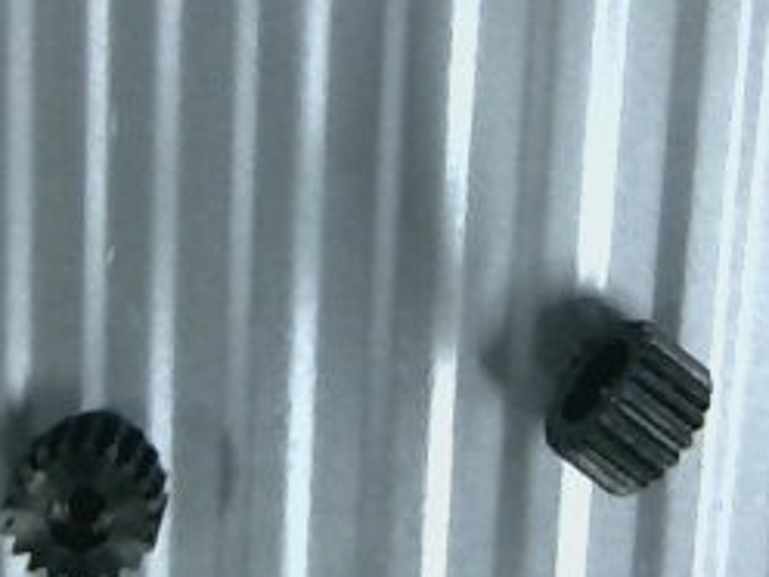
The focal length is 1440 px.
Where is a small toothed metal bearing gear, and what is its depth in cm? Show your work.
Pixel: (624, 420)
Opposite edges: (581, 467), (675, 348)
Span in the image = sqrt((675 - 581)^2 + (467 - 348)^2) = 152 px
Real span ≈ 2.0 cm
Distance = focal length * real span / span in the image = 1440 * 2.0 / 152 = 18.9 cm
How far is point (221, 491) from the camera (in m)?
0.207
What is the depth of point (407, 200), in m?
0.201
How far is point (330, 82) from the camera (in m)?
0.198
